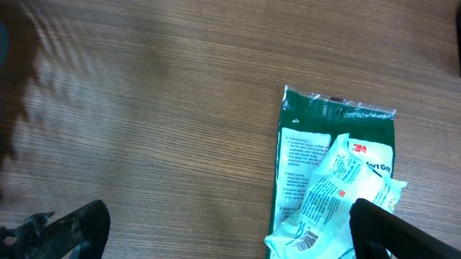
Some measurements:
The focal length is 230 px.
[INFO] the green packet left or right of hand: Right.
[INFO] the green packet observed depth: 9.7 inches.
